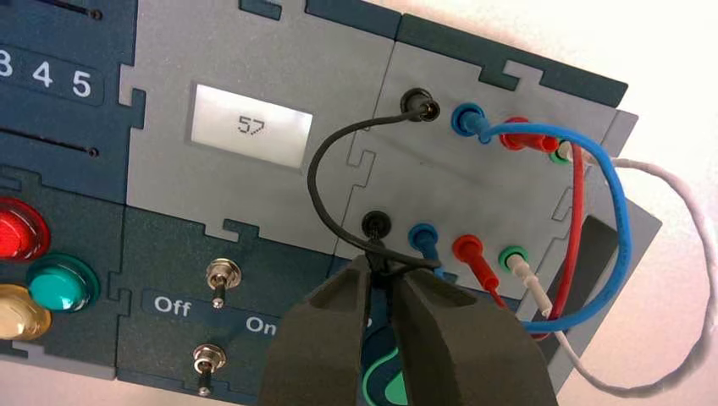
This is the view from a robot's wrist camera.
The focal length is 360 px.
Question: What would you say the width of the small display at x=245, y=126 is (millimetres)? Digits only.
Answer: 24

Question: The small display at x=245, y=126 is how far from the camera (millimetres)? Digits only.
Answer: 154

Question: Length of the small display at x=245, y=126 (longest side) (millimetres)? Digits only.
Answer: 49

